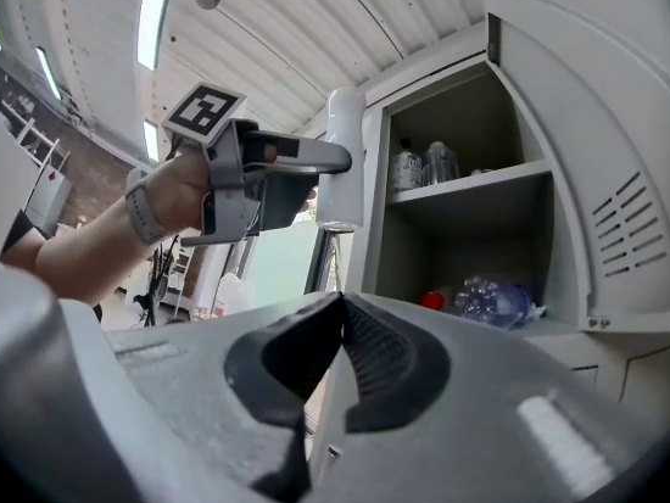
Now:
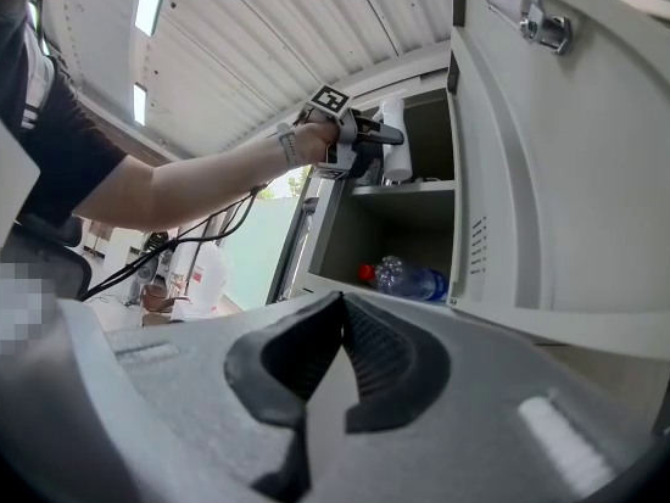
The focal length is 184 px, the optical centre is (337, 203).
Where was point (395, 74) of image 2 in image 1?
[403, 78]
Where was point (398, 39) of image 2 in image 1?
[401, 42]
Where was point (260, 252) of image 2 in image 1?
[283, 280]
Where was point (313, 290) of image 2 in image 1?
hidden
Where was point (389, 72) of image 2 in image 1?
[397, 77]
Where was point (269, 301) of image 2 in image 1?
hidden
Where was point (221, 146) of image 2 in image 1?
hidden
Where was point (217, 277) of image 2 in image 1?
[239, 311]
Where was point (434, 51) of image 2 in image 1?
[439, 48]
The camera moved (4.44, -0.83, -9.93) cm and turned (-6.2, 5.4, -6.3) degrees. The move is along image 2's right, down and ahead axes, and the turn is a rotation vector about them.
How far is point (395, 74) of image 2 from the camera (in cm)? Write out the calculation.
In image 1: (403, 78)
Lens distortion: too large to triangulate
Depth by eye ≈ 110.2 cm
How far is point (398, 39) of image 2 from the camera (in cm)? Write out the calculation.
In image 1: (401, 42)
Lens distortion: too large to triangulate
Depth by eye ≈ 102.0 cm
